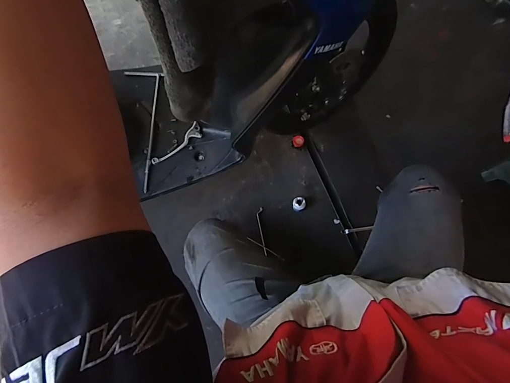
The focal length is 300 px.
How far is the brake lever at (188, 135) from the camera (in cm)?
80.6
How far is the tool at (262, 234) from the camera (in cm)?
99.6
